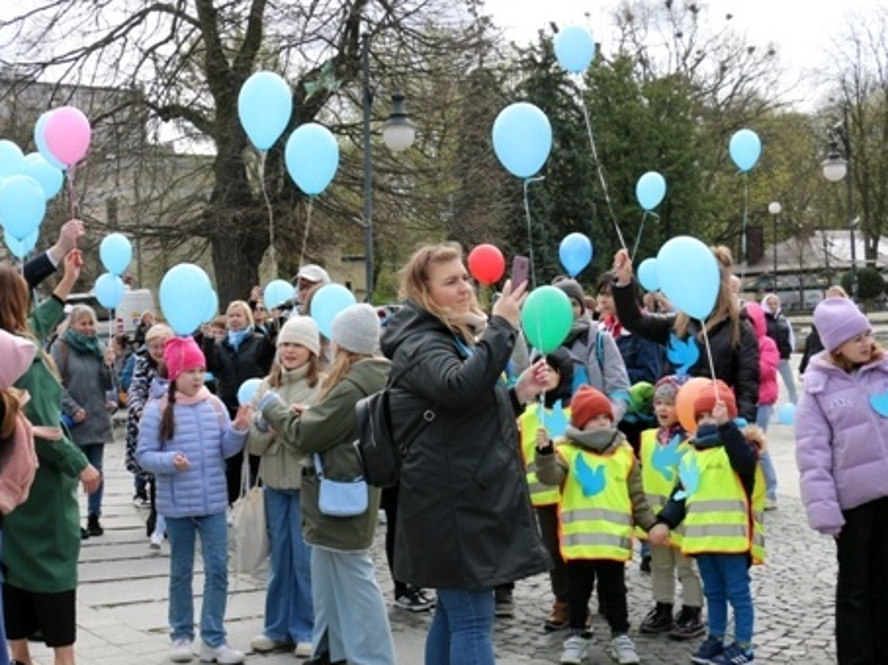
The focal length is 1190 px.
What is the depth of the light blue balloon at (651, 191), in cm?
1075.8
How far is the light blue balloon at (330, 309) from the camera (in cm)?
743.0
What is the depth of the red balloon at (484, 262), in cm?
867.2
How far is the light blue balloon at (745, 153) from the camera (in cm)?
1068.0
